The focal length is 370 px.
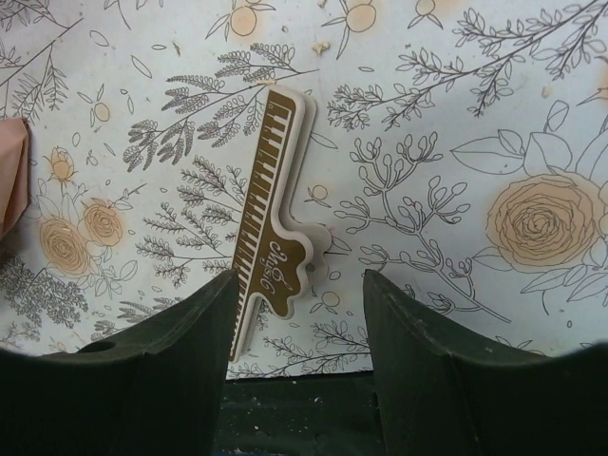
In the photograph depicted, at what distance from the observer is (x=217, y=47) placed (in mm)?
157

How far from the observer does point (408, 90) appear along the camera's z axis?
0.463ft

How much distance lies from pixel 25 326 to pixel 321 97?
0.929 feet

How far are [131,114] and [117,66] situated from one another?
0.88 inches

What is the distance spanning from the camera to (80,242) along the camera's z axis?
8.93 inches

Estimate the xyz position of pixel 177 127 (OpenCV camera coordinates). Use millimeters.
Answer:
(-61, -50, 177)

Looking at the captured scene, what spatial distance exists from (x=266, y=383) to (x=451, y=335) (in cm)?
16.9

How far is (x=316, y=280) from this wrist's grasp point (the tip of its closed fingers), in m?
0.037

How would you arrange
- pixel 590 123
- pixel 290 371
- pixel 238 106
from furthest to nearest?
pixel 290 371 → pixel 238 106 → pixel 590 123

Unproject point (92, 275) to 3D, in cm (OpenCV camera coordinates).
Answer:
(-13.4, 2.7, 23.5)

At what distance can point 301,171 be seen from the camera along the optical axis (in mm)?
166

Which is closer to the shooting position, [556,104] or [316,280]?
[556,104]

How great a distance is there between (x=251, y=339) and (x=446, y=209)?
127mm

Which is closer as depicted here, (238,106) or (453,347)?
(453,347)

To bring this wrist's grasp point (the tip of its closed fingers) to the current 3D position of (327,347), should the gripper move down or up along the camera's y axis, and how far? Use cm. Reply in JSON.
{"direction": "down", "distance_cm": 4.2}

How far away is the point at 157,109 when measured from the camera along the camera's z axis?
0.176 meters

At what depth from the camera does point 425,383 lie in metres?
0.075

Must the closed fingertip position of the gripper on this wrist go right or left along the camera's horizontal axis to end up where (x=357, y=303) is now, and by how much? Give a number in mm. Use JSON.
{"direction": "right", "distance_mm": 27}

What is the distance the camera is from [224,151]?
17.4cm

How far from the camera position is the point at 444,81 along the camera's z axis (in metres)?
0.136

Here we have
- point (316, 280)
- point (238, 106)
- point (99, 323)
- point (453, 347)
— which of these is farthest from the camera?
point (99, 323)

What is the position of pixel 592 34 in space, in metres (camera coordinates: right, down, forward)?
(0.093, -0.063, 0.119)

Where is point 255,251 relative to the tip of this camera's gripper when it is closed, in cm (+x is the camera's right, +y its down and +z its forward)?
(-2.2, -1.0, 2.7)

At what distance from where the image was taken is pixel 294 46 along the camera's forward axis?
0.483 feet

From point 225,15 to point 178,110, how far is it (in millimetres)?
47

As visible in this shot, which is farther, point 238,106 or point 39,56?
point 39,56

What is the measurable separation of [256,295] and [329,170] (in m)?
0.070
